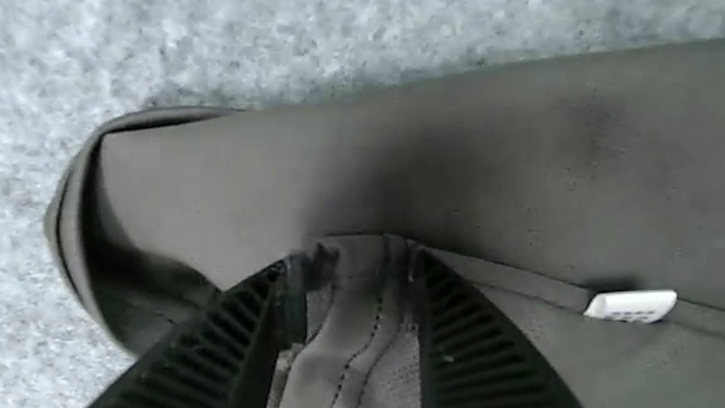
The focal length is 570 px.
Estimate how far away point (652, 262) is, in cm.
13.4
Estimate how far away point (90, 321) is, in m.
0.172
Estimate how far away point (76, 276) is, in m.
0.138
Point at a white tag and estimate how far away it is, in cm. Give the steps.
Location: (628, 306)
Edge pixels: (587, 307), (673, 307)
Span in pixels = 673 - 587 = 86 px
Real span ≈ 2.0 cm
Depth = focal length × real span / span in pixels = 570 × 2.0 / 86 = 13.3 cm
